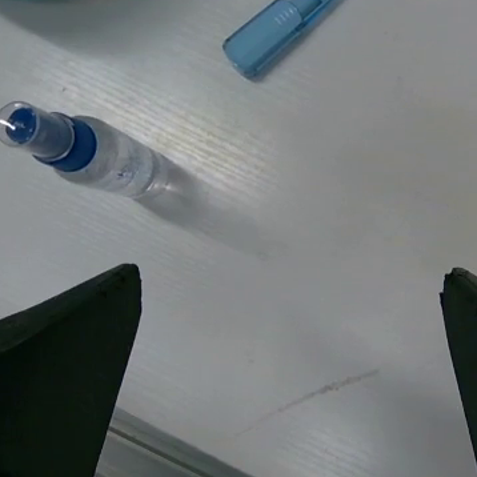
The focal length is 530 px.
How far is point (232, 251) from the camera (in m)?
0.310
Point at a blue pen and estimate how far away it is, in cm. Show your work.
Location: (259, 44)
Opposite edges: (274, 1), (301, 34)
Size in pixels = sqrt((301 - 274)**2 + (34 - 1)**2) = 43 px
Physical size ~ 2.5 cm
Distance from the camera = focal length * physical size / size in pixels = 530 * 2.5 / 43 = 30.8 cm
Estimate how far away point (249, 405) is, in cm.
30.5
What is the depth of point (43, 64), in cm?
32.2
